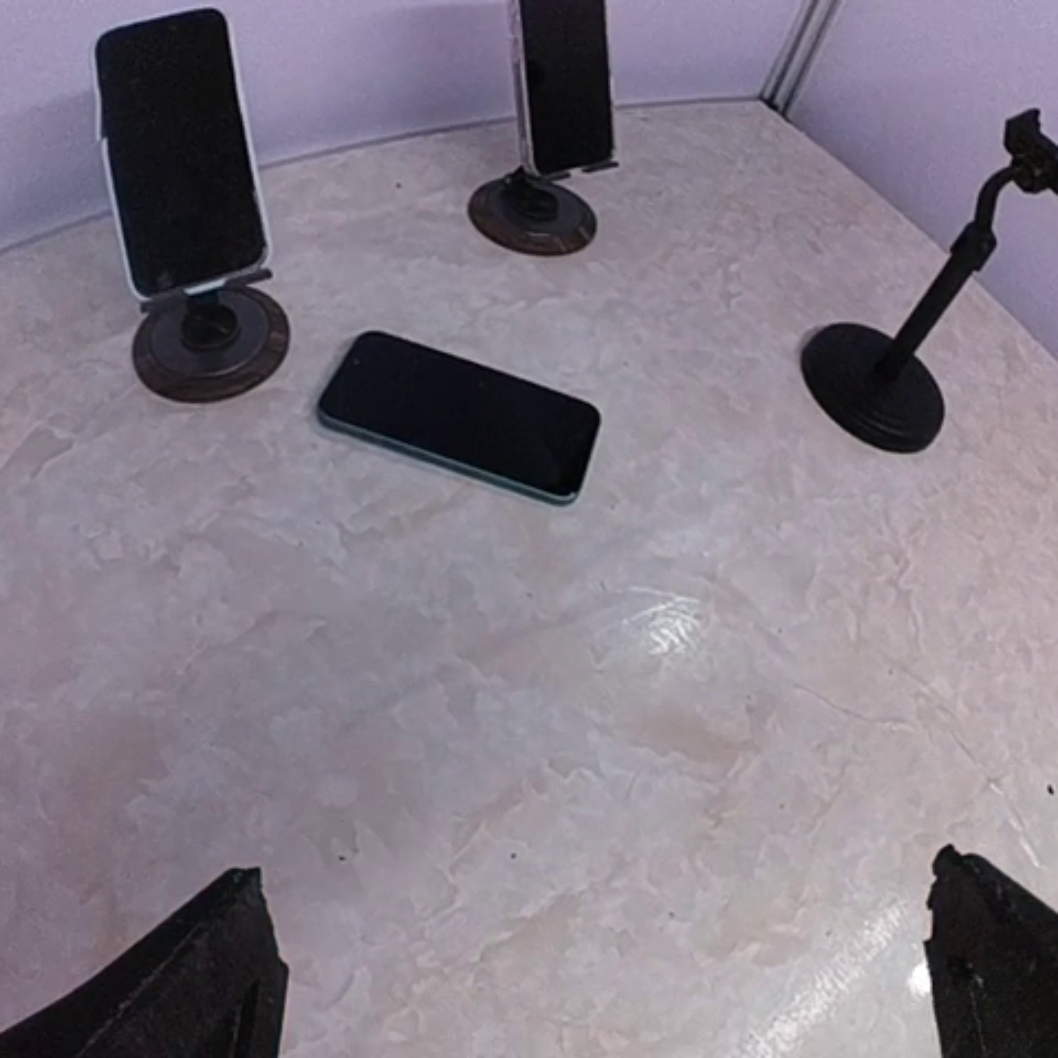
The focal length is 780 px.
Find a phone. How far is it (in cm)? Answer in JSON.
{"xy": [411, 397], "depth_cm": 40.6}
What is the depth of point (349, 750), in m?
0.307
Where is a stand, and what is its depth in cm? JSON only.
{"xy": [530, 214], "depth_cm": 52.0}
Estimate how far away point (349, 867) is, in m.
0.280
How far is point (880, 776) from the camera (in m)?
0.361
